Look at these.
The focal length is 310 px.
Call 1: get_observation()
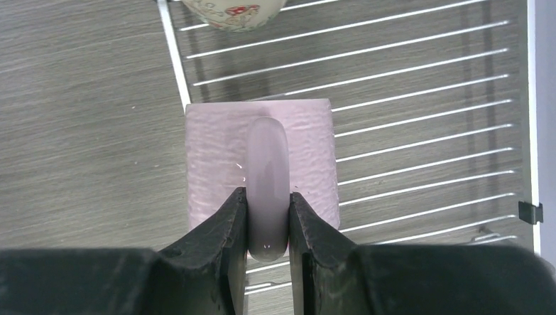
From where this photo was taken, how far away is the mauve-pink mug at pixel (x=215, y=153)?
From the lens, the mauve-pink mug at pixel (x=215, y=153) is about 0.163 m away.
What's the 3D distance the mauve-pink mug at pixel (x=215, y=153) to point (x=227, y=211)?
A string stretched from the mauve-pink mug at pixel (x=215, y=153) to point (x=227, y=211) would measure 0.060 m.
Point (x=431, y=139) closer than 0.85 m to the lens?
Yes
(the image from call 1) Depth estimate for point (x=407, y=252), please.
The camera sees point (x=407, y=252) at a depth of 0.034 m.
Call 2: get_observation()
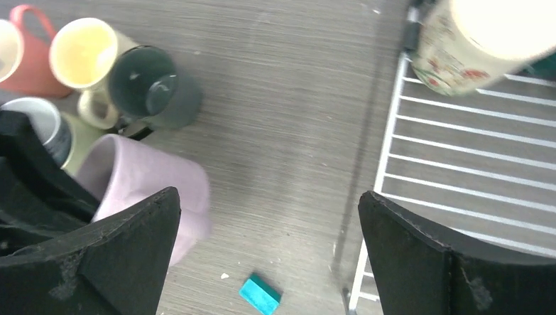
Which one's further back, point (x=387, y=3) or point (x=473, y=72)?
Comparing how far point (x=387, y=3) and point (x=473, y=72) are from the camera, the farther is point (x=387, y=3).
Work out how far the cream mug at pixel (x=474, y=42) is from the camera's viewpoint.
From the viewpoint of this photo, the cream mug at pixel (x=474, y=42) is 0.258 m away.
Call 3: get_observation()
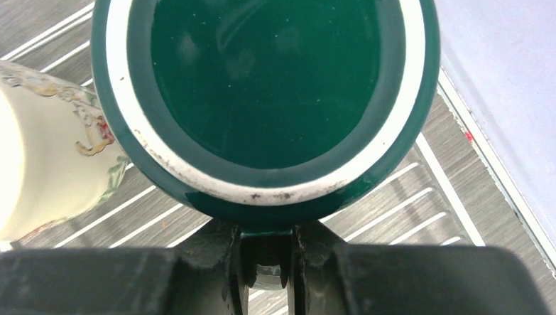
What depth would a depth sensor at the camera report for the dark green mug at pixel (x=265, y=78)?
The range from the camera to the dark green mug at pixel (x=265, y=78) is 0.100 m.
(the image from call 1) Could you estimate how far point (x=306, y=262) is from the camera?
Point (x=306, y=262) appears at a camera distance of 0.080 m.
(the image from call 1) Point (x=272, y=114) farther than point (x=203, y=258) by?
With point (x=203, y=258) set to zero depth, point (x=272, y=114) sits at 0.088 m.
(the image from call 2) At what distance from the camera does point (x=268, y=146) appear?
Relative to the camera, point (x=268, y=146) sits at a depth of 0.426 m.
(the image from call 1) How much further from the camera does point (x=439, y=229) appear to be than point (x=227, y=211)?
The range offset of point (x=439, y=229) beyond point (x=227, y=211) is 0.257 m.
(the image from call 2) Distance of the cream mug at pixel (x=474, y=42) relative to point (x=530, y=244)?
A string stretched from point (x=530, y=244) to the cream mug at pixel (x=474, y=42) would measure 0.276 m.
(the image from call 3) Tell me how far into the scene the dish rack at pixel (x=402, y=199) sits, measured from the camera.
The distance between the lens and the dish rack at pixel (x=402, y=199) is 0.294 m.
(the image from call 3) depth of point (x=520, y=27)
From where the picture was taken, point (x=520, y=27) is about 0.227 m away.
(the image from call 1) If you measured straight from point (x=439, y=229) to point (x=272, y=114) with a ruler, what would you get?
Point (x=272, y=114) lies at a distance from point (x=439, y=229) of about 0.307 m.
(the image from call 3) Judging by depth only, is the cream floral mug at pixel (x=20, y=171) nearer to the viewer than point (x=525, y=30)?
Yes
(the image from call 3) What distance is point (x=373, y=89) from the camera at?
From the lens, point (x=373, y=89) is about 0.093 m away.
